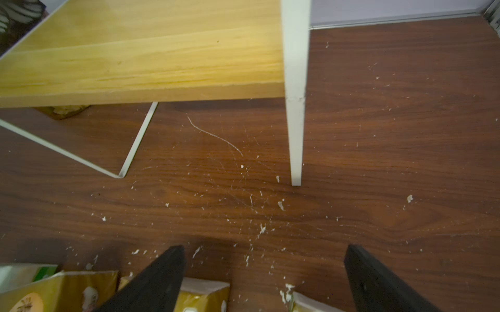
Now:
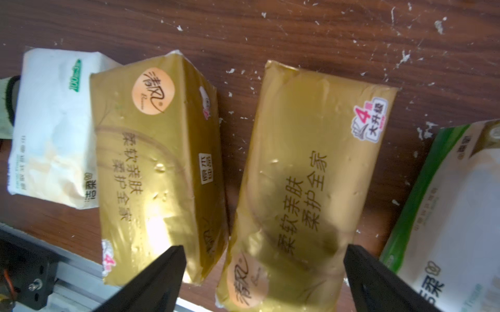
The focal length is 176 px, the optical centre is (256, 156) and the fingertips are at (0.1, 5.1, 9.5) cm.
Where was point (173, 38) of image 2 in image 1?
[96, 227]
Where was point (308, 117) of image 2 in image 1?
out of view
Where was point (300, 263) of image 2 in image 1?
out of view
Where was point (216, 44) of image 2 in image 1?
[128, 230]
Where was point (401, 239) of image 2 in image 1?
out of view
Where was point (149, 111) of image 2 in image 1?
out of view
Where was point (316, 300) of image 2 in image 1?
out of view
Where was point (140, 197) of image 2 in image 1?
out of view
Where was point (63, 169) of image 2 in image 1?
out of view
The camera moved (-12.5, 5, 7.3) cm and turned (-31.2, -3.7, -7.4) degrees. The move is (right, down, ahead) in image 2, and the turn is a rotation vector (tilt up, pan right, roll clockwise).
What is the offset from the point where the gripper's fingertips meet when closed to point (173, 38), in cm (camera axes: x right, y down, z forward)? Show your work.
Same point in image 1: (96, 227)
Lens distortion: small, but non-square pixels can throw off triangulation
Depth ≈ 21.5 cm
Right of the camera ≈ -10.3 cm
Down from the camera ≈ -13.6 cm
Offset = (right, down, depth) - fingertips = (-10.3, -13.6, 21.5) - (0.1, 5.1, 9.5) = (-10.4, -18.7, 12.0) cm
Would closing now pinch that exact spot? no
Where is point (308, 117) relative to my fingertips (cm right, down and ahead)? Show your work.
Same point in image 1: out of view, so can't triangulate
Depth ≈ 10.8 cm
Right of the camera ≈ 3.2 cm
Down from the camera ≈ -2.2 cm
Offset = (right, down, depth) - fingertips = (3.2, -2.2, 10.8) - (0.1, 5.1, 9.5) = (3.1, -7.3, 1.3) cm
Would closing now pinch that exact spot? no
